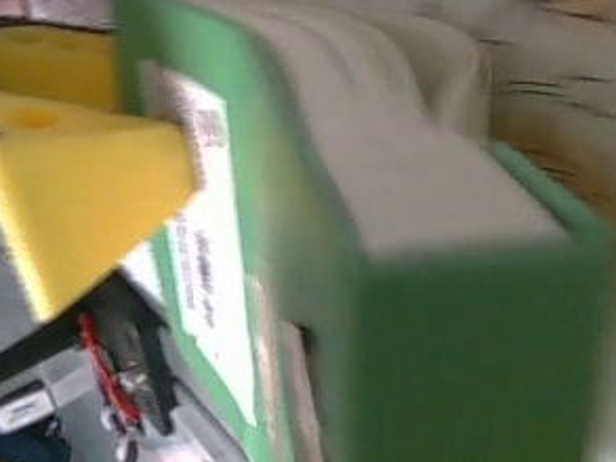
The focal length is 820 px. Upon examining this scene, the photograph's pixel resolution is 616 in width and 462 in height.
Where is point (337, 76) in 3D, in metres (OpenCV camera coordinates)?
(0.003, -0.018, 0.098)

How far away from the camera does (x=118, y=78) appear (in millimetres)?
177

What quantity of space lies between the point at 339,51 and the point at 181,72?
0.147 ft

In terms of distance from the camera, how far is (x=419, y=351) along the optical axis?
2.63 inches

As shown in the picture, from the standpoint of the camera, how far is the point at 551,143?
109mm

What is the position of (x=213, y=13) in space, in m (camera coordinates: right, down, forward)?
(-0.015, -0.035, 0.128)

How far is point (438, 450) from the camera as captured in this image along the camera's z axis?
0.228 feet

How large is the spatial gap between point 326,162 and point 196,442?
27.9cm

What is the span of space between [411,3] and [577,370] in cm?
6.9

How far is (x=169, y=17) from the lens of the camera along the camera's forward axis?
0.142 m

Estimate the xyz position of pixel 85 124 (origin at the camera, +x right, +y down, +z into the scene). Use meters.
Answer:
(-0.040, -0.019, 0.143)

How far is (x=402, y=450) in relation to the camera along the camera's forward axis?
0.228ft

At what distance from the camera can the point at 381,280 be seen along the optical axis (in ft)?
0.216

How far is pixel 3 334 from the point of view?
14.7 centimetres

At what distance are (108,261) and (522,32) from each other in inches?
3.20

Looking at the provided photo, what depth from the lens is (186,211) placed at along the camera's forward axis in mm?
159

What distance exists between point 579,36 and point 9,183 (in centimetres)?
8.9

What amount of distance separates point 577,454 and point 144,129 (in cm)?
9.7
